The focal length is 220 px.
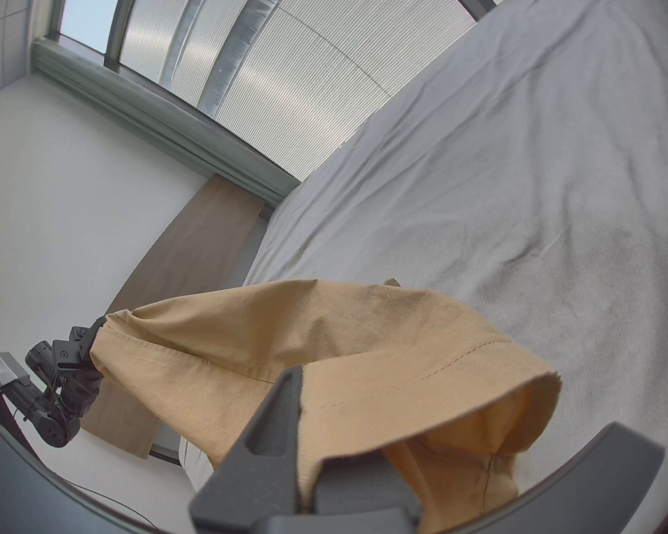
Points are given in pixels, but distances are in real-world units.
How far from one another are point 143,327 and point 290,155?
51.16 inches

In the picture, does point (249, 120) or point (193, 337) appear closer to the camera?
point (193, 337)

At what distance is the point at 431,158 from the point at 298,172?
3.601 feet

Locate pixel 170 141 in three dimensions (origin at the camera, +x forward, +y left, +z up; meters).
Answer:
(1.042, 1.003, 0.777)

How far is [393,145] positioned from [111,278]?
1.225 metres

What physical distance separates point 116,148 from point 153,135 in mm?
260

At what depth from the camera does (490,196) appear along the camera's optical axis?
10.05 inches

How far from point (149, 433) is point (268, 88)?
1688 mm

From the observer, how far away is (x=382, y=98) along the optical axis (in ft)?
3.141

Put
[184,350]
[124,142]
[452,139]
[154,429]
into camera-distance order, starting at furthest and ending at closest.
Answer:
[124,142], [154,429], [452,139], [184,350]

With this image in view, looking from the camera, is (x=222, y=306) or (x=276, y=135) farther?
(x=276, y=135)

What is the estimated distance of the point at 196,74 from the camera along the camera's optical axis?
86.5 centimetres

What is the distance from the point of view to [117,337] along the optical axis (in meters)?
0.167

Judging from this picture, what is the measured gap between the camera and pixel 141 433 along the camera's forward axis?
0.542m

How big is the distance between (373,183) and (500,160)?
0.315m

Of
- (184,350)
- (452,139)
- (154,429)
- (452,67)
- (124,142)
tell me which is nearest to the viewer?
(184,350)

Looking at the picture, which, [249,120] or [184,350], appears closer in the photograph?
[184,350]

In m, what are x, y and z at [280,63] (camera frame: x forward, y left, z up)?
(0.849, 0.241, 1.022)

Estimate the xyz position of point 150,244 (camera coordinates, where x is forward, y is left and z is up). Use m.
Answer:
(0.902, 0.916, 0.101)

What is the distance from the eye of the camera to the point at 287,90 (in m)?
0.955

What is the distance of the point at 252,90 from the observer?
0.956 m

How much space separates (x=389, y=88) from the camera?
0.914 meters

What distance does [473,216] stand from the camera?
0.267m
